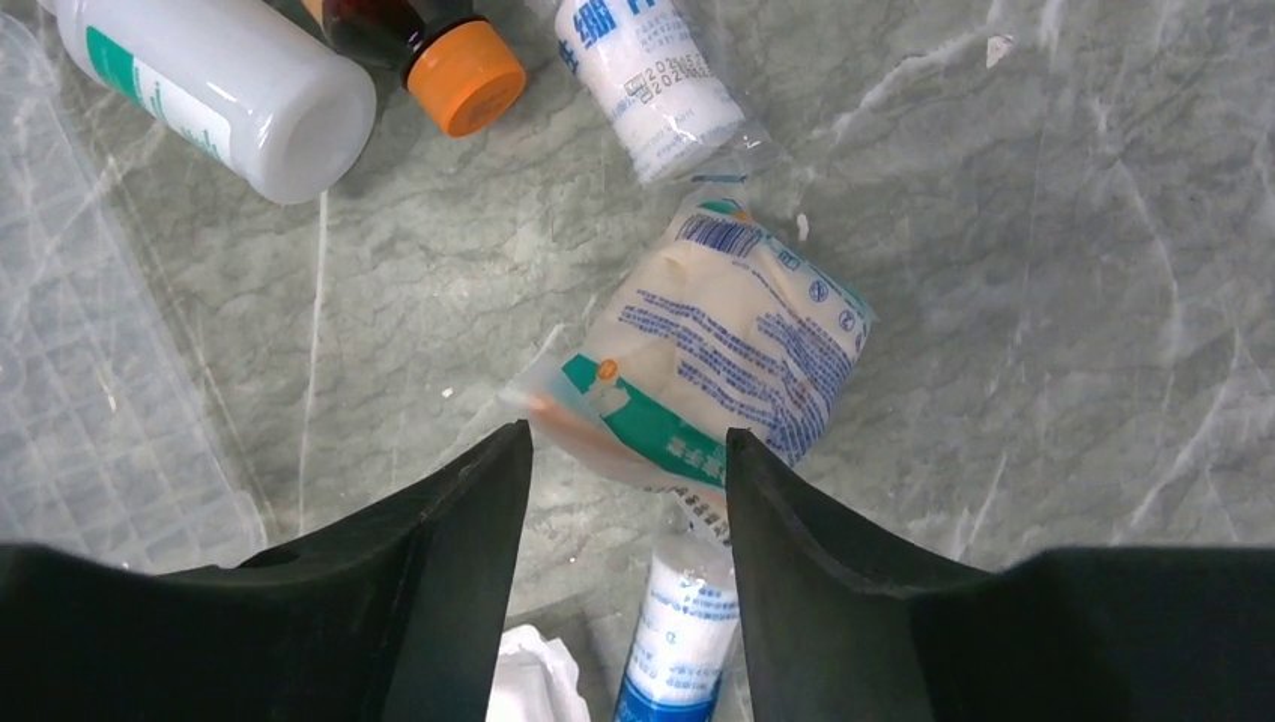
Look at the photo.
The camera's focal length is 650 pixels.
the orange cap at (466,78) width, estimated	1.1 in.
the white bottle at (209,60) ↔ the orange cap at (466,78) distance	2.6 in.
